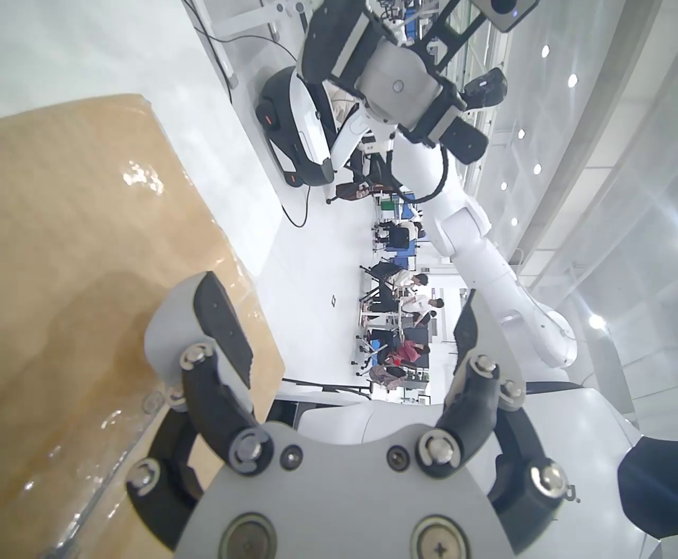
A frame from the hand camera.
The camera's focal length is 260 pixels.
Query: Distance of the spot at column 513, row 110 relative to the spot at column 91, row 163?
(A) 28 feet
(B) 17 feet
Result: A
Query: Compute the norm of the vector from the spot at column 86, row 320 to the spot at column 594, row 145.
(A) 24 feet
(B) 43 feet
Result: A
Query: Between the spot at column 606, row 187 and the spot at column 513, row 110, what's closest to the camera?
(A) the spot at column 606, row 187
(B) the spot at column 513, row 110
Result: A
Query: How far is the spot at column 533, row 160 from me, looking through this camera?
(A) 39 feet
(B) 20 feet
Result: B
